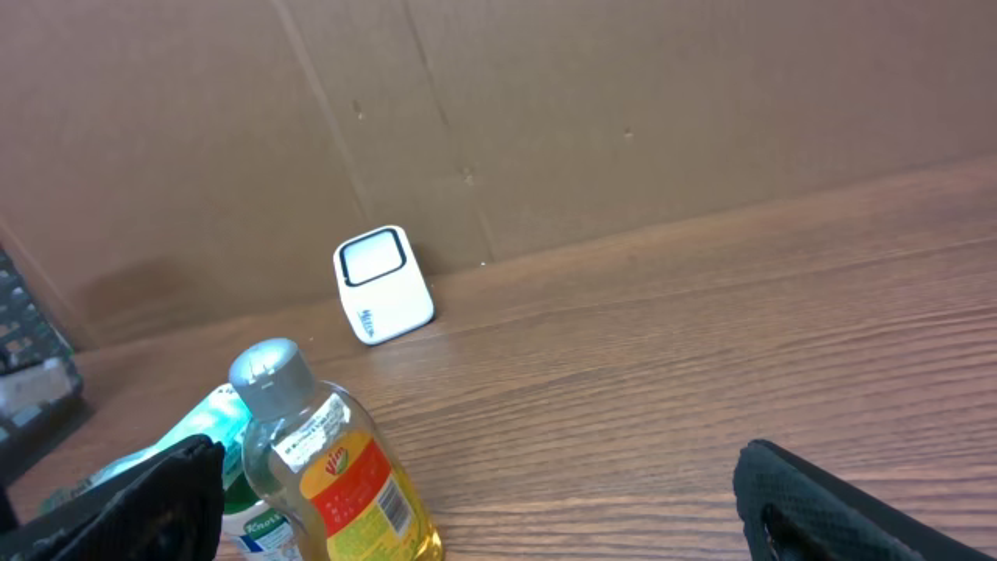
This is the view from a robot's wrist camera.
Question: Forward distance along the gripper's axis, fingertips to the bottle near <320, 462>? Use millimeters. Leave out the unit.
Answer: 98

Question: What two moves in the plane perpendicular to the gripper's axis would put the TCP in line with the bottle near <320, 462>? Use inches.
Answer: 3.1 to the left and 3.8 down

